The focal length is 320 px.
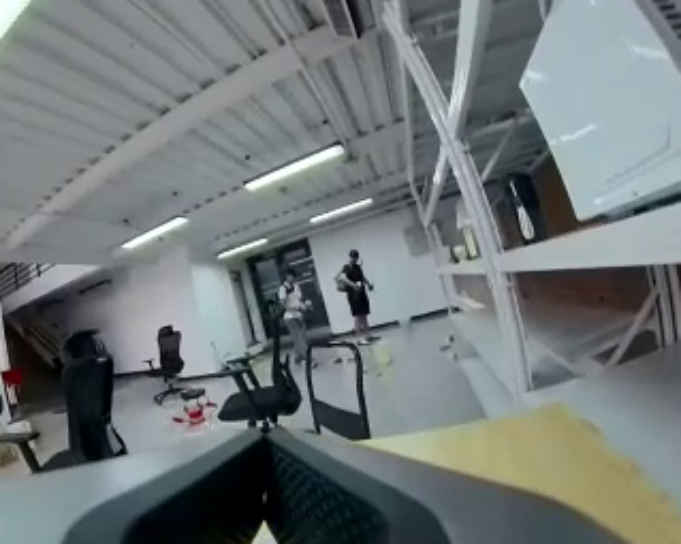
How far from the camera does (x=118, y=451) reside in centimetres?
124.7

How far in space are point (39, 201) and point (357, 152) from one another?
12.614 ft

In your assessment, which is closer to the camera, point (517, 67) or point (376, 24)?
point (517, 67)

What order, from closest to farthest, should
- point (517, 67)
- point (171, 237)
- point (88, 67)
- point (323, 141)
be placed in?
point (517, 67) < point (88, 67) < point (323, 141) < point (171, 237)

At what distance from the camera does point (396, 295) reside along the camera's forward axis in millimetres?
5111

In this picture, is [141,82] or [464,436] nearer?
[464,436]

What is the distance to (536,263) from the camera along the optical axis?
2.011 ft

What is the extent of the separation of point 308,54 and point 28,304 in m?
5.592

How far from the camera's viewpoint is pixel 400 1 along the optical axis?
81.6 cm

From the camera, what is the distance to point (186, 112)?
7.235ft

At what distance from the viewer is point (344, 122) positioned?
3.420 m

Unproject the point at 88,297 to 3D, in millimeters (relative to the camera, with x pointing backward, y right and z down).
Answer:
(-4403, -4255, 458)

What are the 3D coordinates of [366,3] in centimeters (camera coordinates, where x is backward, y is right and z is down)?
(-160.1, 22.1, -157.8)

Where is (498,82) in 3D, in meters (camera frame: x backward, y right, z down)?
(-0.729, 0.413, -0.467)

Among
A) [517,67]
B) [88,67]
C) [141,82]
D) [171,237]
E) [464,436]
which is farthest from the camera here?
[171,237]

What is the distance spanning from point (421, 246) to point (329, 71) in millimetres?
3230

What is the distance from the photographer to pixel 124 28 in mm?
1348

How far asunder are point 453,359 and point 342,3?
3.241 m

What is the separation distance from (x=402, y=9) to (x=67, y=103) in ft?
7.650

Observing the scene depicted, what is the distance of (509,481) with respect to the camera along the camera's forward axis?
395 millimetres

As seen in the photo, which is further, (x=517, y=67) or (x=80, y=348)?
(x=80, y=348)

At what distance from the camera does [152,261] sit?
4.480 meters

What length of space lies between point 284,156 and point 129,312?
3.504 meters
